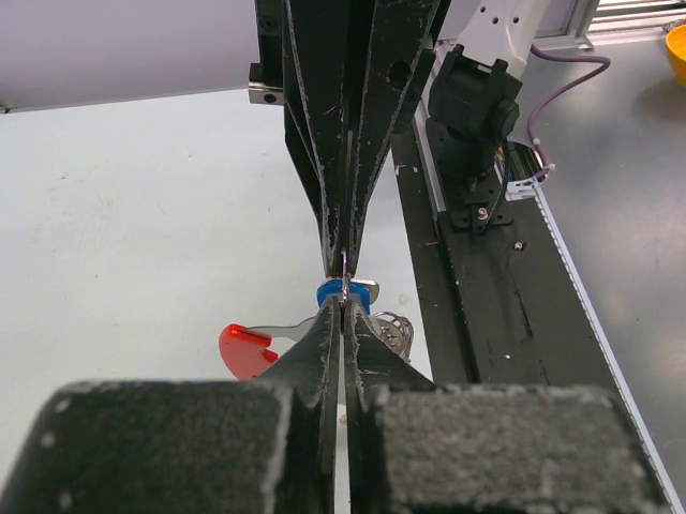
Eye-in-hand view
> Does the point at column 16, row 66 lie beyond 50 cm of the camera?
yes
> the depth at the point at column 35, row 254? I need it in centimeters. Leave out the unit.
51.1
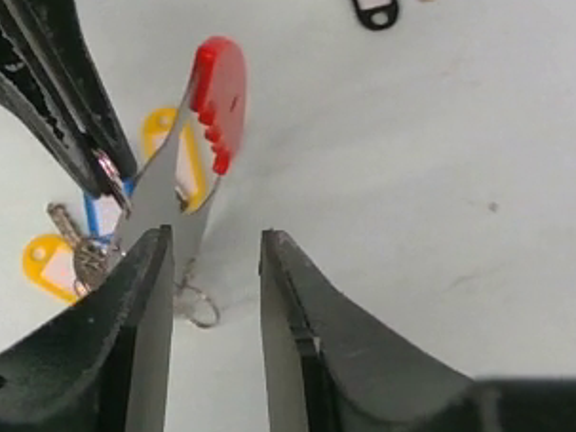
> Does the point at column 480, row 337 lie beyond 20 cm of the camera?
yes
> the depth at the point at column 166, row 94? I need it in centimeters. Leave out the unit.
33.3
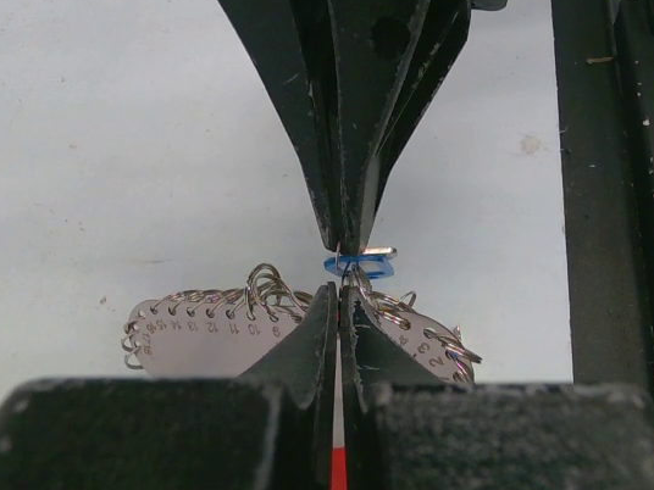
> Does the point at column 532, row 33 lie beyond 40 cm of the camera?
no
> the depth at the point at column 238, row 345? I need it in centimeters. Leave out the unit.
19.2
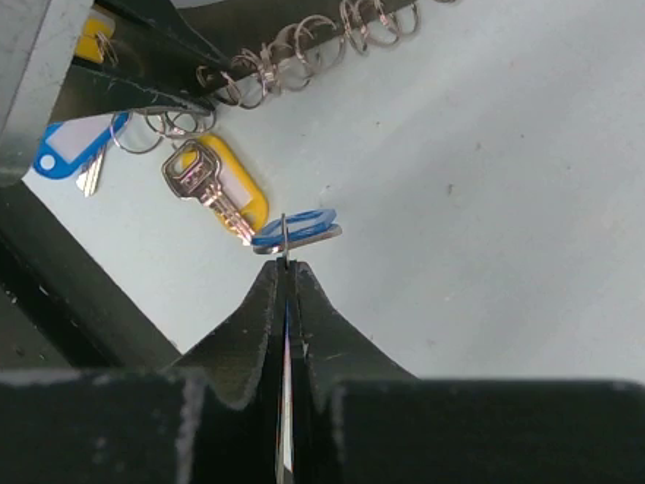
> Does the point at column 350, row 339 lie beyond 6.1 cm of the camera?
yes
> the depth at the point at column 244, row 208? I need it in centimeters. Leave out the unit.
24.7
